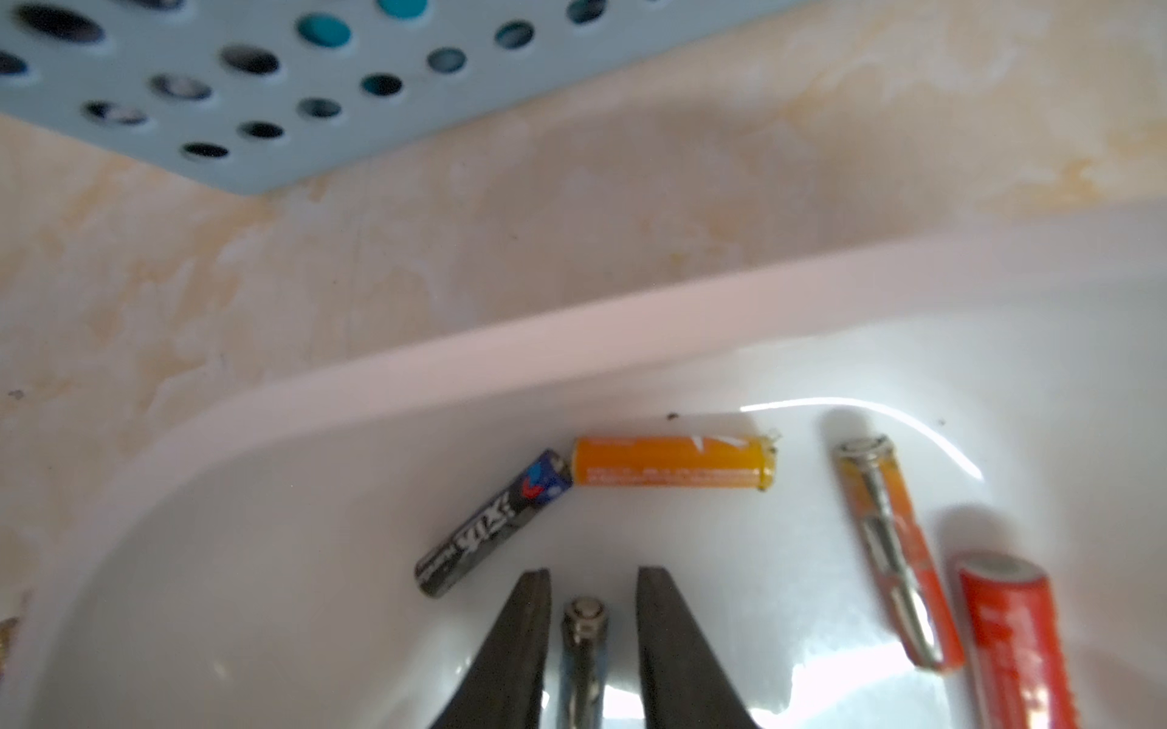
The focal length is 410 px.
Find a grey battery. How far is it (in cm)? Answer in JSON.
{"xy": [585, 613], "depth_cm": 9.6}
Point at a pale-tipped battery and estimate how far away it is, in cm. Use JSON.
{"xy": [537, 487], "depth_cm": 9.6}
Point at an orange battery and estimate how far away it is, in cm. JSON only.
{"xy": [702, 462], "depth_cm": 8.8}
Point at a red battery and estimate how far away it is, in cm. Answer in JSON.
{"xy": [1023, 681], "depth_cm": 8.0}
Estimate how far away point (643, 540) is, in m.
0.099
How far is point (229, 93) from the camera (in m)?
0.076
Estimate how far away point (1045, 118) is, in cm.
8.8
